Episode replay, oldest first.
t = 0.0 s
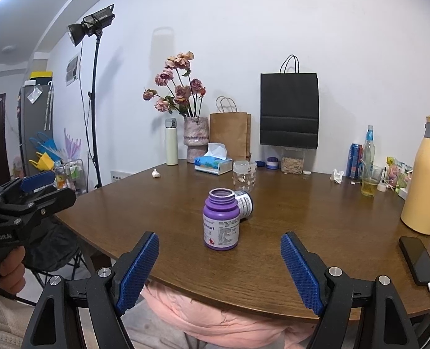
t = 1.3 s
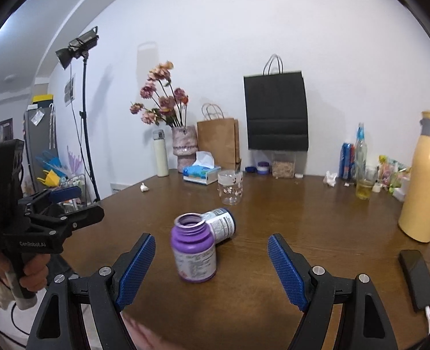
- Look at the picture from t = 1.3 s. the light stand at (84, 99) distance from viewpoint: 79.9 cm
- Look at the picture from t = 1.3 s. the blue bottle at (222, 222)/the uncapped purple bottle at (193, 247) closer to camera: the uncapped purple bottle
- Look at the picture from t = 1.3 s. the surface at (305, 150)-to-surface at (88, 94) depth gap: 63.6 cm
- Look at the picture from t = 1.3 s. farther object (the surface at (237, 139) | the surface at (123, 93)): the surface at (123, 93)
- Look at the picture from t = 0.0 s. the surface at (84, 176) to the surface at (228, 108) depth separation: 74.6 cm
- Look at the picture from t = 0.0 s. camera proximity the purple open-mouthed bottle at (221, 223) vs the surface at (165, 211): the purple open-mouthed bottle at (221, 223)
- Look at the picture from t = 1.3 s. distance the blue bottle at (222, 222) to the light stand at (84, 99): 110.7 cm
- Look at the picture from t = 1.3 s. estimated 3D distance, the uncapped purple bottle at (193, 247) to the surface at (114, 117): 133.3 cm
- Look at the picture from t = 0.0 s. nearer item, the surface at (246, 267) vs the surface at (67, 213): the surface at (246, 267)
